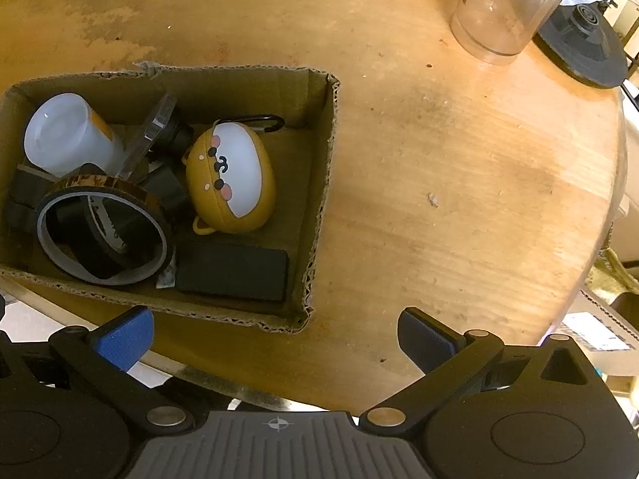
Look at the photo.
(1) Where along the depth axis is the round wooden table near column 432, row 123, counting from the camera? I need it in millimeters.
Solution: 261 mm
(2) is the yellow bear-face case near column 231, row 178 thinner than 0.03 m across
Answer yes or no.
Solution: no
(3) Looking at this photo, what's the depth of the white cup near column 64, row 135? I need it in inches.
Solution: 8.3 in
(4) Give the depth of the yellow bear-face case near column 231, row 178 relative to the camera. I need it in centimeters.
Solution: 21.0 cm
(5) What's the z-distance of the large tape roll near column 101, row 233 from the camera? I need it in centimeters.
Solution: 19.7 cm
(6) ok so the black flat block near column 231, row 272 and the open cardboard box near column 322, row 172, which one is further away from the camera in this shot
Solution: the black flat block
